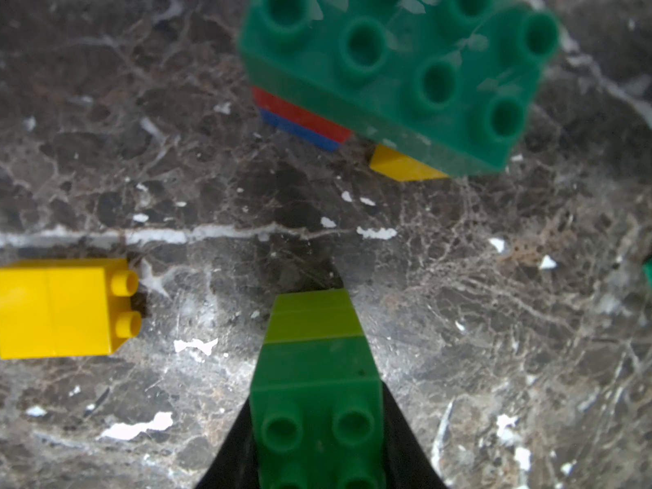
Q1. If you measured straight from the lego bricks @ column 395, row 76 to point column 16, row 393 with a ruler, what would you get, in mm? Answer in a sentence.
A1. The straight-line distance between the lego bricks @ column 395, row 76 and point column 16, row 393 is 181 millimeters.

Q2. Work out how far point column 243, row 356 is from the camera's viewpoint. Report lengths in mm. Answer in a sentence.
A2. From the lens, point column 243, row 356 is about 123 millimeters away.

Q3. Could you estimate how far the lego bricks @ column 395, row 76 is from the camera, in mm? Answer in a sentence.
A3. The z-distance from the camera to the lego bricks @ column 395, row 76 is 56 millimeters.

